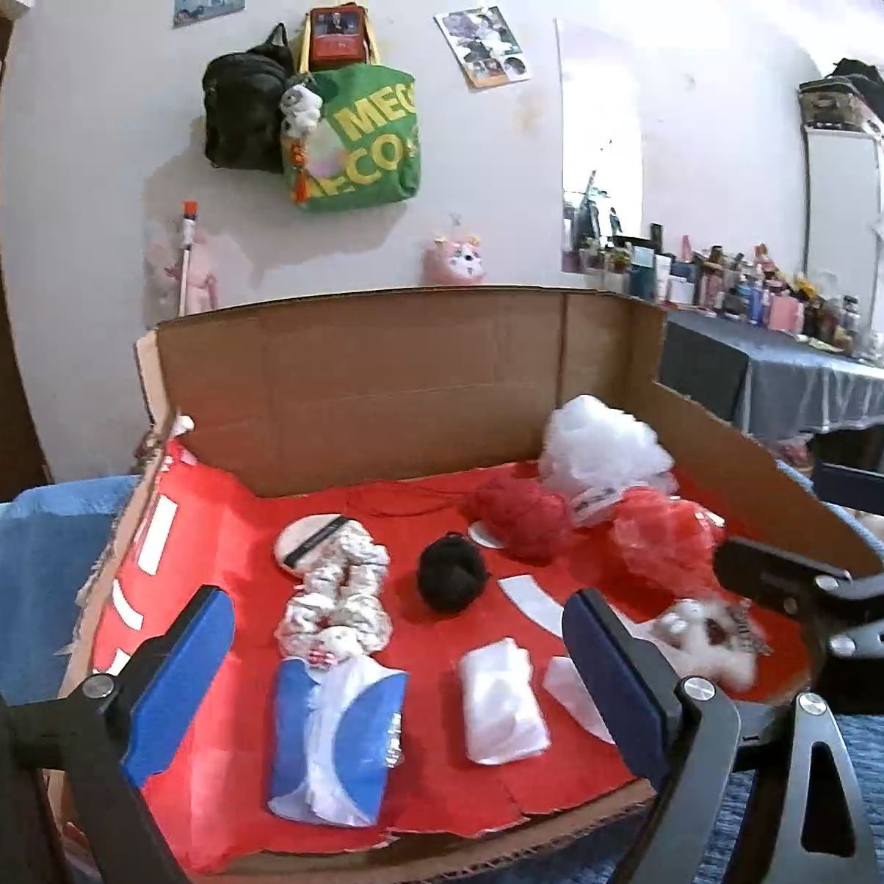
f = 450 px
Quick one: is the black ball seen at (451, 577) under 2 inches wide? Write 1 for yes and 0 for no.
1

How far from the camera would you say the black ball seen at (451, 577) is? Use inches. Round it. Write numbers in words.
Eight inches.

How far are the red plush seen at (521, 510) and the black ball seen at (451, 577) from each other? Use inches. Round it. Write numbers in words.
Three inches.

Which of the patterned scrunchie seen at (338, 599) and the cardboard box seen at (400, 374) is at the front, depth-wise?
The patterned scrunchie.

